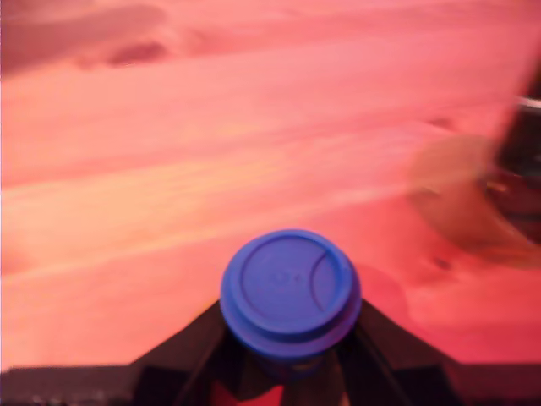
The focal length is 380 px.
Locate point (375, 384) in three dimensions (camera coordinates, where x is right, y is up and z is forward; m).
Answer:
(0.023, -0.040, 0.085)

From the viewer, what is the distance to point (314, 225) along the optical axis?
6.21 inches

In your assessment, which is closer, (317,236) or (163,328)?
(317,236)

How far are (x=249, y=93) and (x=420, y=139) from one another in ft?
0.313

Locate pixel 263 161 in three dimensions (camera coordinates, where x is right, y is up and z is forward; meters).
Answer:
(-0.003, 0.020, 0.182)

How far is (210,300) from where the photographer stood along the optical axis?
0.441ft

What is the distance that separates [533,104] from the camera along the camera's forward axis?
14.1 centimetres

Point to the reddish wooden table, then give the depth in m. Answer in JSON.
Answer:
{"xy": [169, 170], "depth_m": 0.176}

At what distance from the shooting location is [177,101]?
210mm

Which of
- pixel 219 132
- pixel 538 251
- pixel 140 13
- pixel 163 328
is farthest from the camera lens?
pixel 140 13

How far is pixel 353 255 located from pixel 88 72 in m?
0.185

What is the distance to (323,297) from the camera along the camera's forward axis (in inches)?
3.52

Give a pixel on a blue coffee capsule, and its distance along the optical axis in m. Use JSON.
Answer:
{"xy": [290, 288], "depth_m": 0.090}

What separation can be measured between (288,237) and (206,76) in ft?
0.524

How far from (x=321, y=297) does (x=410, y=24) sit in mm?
265

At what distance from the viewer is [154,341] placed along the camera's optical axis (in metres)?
0.125

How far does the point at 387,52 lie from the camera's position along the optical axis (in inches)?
10.02

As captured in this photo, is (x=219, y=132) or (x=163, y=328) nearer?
(x=163, y=328)

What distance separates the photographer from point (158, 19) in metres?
0.272
